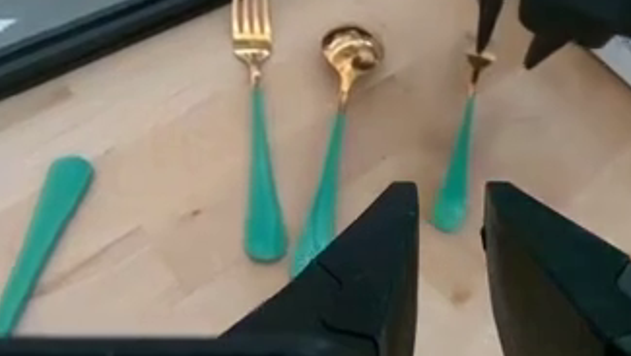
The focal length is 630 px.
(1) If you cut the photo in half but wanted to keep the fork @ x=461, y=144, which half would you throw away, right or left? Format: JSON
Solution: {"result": "left"}
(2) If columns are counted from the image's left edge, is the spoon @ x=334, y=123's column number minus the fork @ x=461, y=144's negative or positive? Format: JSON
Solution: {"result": "negative"}
